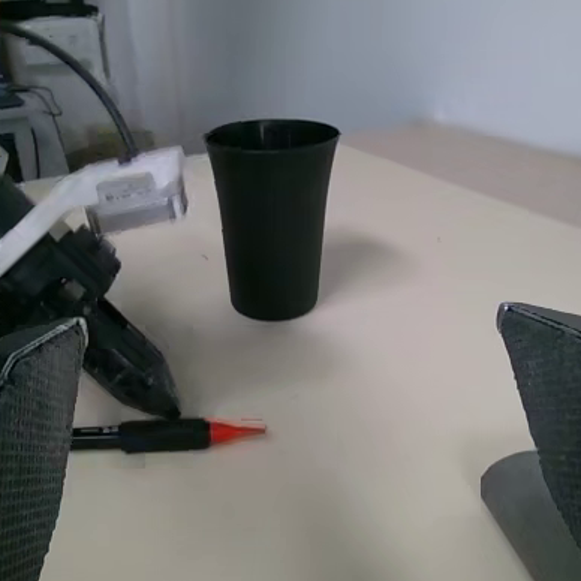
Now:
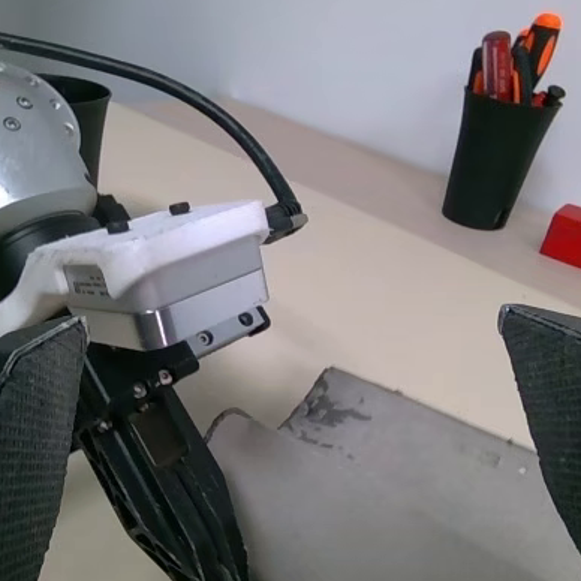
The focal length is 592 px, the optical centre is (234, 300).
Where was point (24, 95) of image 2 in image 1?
moved
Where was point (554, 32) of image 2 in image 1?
out of view
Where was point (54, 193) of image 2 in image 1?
moved
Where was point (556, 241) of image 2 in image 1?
out of view
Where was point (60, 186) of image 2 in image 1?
moved
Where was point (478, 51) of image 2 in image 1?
out of view
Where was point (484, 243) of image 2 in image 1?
out of view
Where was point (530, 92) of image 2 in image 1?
out of view
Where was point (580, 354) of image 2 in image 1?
on the gripper
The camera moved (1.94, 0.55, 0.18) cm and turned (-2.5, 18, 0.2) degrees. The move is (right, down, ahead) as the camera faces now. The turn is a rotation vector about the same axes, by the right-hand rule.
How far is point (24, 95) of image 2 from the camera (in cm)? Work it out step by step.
Match in image 1: it moved, so can't triangulate
Depth by eye ≈ 20.9 cm
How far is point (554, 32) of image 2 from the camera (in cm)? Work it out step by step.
Match in image 1: out of view, so can't triangulate
Depth by eye ≈ 49.5 cm
